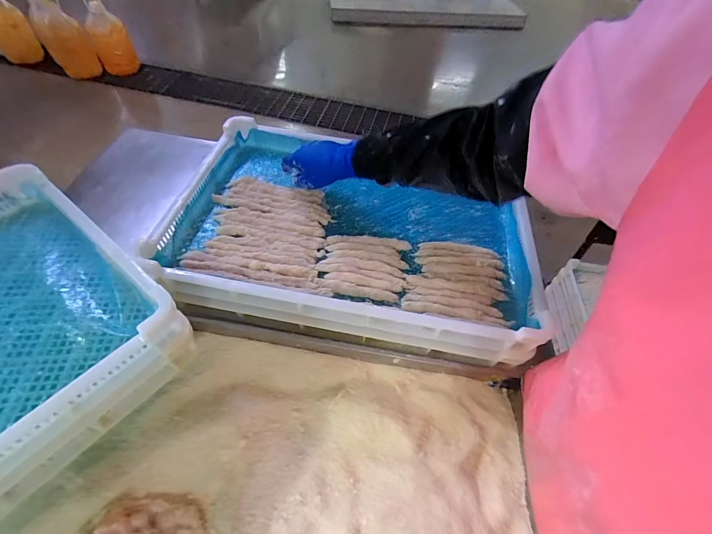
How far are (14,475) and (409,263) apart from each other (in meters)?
0.528

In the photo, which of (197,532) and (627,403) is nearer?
(627,403)

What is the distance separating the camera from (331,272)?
51.7 centimetres

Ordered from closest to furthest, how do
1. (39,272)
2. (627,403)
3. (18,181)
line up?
(627,403) < (39,272) < (18,181)

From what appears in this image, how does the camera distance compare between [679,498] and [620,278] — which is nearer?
[679,498]

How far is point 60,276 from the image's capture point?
461 mm

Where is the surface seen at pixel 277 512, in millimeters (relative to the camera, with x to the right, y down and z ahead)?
(-103, 319, 439)

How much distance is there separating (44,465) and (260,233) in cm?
37.4

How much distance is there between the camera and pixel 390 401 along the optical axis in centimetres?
49.5

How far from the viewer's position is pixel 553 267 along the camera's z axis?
1.515 metres

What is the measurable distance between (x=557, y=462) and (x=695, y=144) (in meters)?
0.260

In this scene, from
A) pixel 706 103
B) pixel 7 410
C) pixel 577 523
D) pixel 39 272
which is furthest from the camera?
pixel 39 272

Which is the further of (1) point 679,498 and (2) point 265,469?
(2) point 265,469

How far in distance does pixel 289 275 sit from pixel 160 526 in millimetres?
349

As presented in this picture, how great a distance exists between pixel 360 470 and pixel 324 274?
0.922 feet

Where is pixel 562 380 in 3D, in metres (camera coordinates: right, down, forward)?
(0.188, 0.103, 0.307)

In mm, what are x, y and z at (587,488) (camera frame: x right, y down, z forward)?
(167, 160, 244)

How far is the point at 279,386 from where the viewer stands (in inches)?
20.52

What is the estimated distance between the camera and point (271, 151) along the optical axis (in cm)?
71.2

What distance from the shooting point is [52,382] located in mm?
381

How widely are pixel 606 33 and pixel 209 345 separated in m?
0.578

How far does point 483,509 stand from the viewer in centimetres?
42.3

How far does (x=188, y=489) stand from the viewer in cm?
44.4
